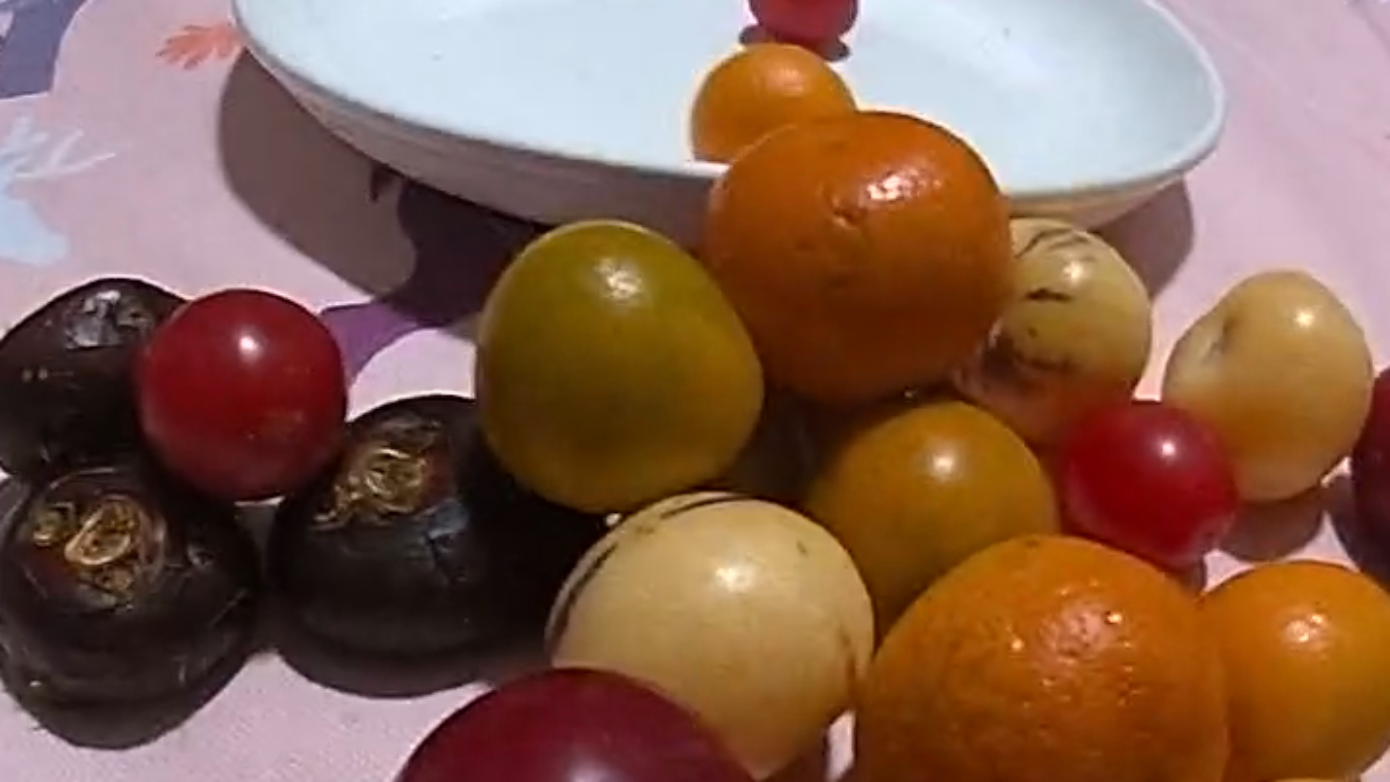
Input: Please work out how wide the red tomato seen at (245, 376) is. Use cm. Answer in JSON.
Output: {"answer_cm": 2.9}
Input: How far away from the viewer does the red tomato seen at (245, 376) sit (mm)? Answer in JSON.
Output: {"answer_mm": 153}
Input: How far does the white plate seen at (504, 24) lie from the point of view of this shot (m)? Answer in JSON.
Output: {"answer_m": 0.320}
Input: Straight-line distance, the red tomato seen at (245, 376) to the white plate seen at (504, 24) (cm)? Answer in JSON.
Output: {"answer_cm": 21.0}
